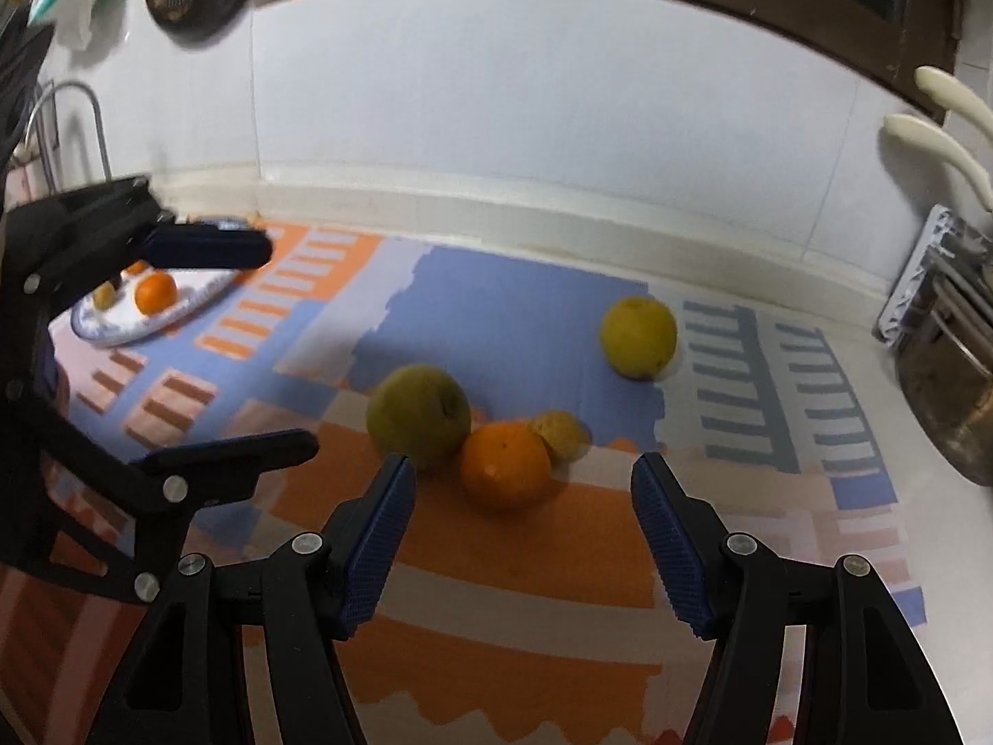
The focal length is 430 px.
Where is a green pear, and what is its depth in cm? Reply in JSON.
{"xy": [419, 413], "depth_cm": 17.1}
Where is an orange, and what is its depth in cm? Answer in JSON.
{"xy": [503, 460], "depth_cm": 16.9}
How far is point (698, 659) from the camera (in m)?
0.130
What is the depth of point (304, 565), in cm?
6.6
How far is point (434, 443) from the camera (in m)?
0.172
